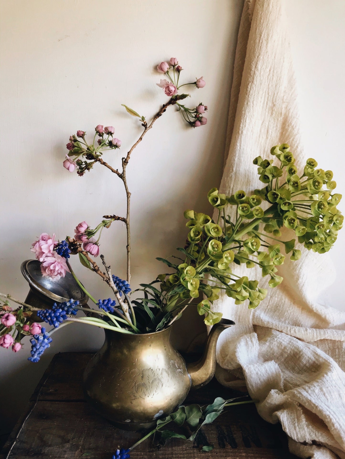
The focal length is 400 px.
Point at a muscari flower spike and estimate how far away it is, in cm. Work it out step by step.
Pixel: (58, 312)
Edge pixels: (41, 319), (78, 304)
Span in pixels = sqrt((78 - 41)**2 + (319 - 304)**2) = 40 px
Actual span ~ 4.5 cm
Distance = focal length * actual span / span in pixels = 400 * 4.5 / 40 = 45.0 cm
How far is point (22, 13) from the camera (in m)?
0.581
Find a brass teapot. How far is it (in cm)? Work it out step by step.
Pixel: (145, 376)
Edge pixels: (86, 397), (233, 324)
Span in pixels = sqrt((233 - 86)**2 + (397 - 324)**2) = 164 px
Actual span ~ 21.4 cm
Distance = focal length * actual span / span in pixels = 400 * 21.4 / 164 = 52.2 cm
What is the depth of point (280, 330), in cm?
63.2
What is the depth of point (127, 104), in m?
0.613
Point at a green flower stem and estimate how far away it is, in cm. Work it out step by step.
Pixel: (100, 325)
Edge pixels: (71, 317), (133, 333)
Span in pixels = sqrt((133 - 71)**2 + (333 - 317)**2) = 64 px
Actual span ~ 7.7 cm
Distance = focal length * actual span / span in pixels = 400 * 7.7 / 64 = 48.1 cm
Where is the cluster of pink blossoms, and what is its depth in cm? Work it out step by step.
Pixel: (174, 88)
Edge pixels: (163, 61), (202, 125)
Span in pixels = sqrt((202 - 163)**2 + (125 - 61)**2) = 75 px
Actual span ~ 11.1 cm
Distance = focal length * actual span / span in pixels = 400 * 11.1 / 75 = 59.2 cm
